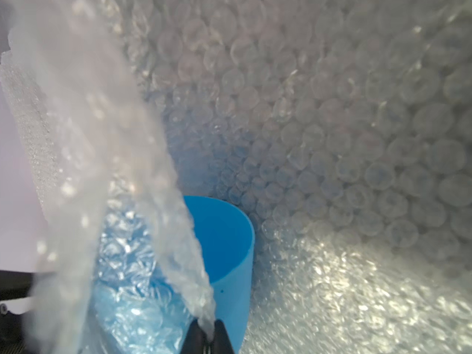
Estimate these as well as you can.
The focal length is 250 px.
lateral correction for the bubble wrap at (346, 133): Right.
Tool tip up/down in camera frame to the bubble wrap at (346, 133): Up.
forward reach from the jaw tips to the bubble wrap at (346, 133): 3.5 centimeters.
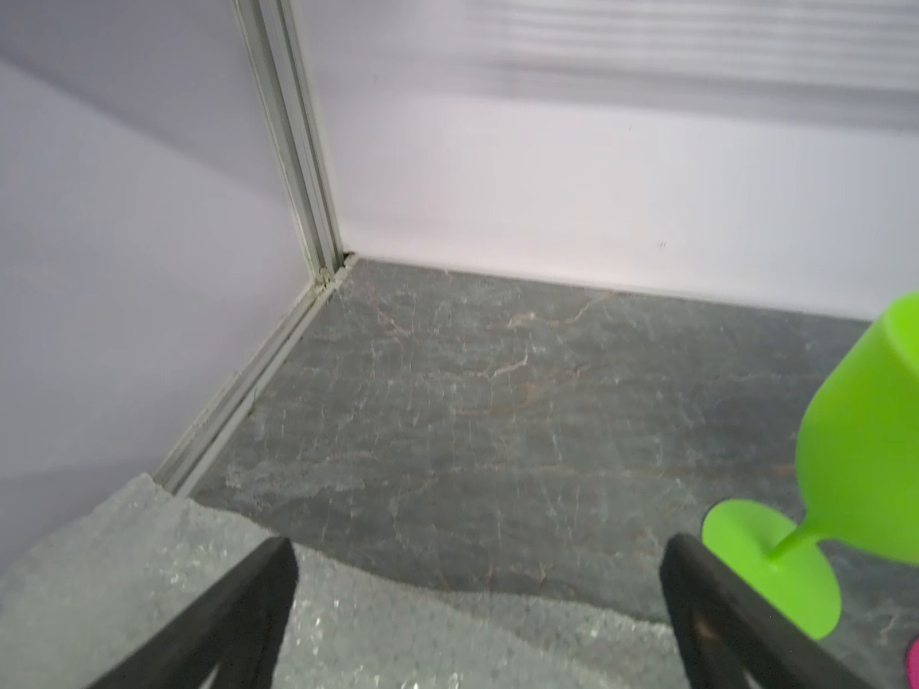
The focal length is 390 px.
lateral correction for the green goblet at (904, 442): Right.
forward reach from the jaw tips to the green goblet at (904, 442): 3.9 centimeters.
